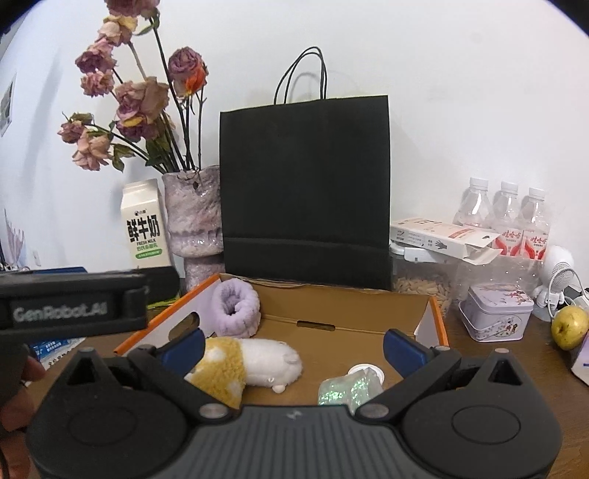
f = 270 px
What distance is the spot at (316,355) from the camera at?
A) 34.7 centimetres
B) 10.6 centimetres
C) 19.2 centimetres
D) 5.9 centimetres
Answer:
A) 34.7 centimetres
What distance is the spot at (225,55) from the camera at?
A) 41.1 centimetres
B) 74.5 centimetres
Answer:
A) 41.1 centimetres
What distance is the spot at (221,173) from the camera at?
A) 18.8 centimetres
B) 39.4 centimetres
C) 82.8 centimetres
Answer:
B) 39.4 centimetres
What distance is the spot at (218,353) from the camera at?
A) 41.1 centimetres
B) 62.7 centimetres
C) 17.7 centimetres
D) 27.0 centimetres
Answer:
D) 27.0 centimetres
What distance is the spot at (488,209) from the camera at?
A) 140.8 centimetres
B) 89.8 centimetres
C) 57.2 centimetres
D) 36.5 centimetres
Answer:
D) 36.5 centimetres
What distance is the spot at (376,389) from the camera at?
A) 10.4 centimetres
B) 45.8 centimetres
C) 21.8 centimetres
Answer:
C) 21.8 centimetres
